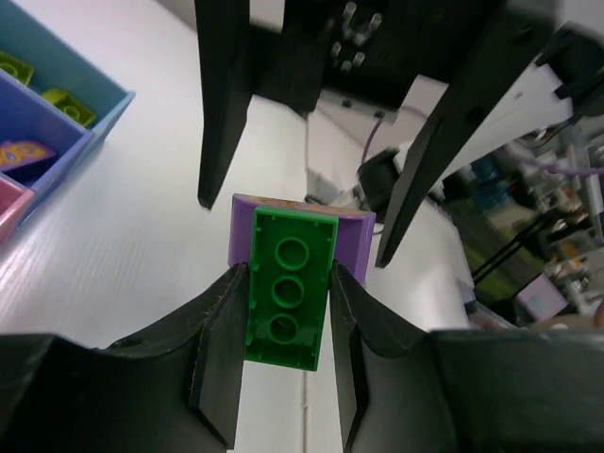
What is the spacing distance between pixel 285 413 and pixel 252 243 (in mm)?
315

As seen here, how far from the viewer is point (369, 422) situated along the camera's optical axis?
0.220 ft

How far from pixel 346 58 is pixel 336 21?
0.83 inches

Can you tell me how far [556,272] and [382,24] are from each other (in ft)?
13.420

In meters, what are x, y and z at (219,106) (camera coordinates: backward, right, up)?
(-0.171, -0.040, 0.056)

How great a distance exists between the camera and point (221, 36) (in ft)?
0.521

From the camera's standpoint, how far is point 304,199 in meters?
0.605

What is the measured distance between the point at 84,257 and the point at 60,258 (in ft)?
0.059

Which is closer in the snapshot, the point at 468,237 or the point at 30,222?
the point at 30,222

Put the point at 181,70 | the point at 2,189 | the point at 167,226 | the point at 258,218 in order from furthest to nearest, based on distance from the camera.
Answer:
the point at 181,70 → the point at 167,226 → the point at 2,189 → the point at 258,218

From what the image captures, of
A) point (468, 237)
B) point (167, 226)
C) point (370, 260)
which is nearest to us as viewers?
point (167, 226)

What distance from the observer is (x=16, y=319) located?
0.870 feet

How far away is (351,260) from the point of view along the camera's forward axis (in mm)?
152

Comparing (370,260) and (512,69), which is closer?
(512,69)

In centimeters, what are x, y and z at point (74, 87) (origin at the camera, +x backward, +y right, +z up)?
(-34.7, -21.9, 13.2)

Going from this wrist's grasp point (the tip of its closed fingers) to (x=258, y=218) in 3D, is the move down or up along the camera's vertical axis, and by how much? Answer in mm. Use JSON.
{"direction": "up", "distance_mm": 22}

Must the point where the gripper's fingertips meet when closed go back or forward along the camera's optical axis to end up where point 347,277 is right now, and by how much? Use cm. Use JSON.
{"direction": "back", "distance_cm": 2.3}

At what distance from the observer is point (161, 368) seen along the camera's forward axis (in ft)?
0.183

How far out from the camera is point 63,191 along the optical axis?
0.332 m

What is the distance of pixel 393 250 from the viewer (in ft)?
0.604

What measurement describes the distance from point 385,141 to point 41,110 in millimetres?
690

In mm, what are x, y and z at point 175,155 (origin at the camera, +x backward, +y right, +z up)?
(-450, -159, 87)

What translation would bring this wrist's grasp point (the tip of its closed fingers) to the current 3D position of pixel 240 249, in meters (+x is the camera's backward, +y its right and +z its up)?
(-0.008, -0.021, 0.009)

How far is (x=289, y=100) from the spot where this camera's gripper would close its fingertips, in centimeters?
11.5

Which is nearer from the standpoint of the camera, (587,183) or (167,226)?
(167,226)

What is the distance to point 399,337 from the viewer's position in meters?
0.077

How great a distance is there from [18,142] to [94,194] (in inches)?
2.98
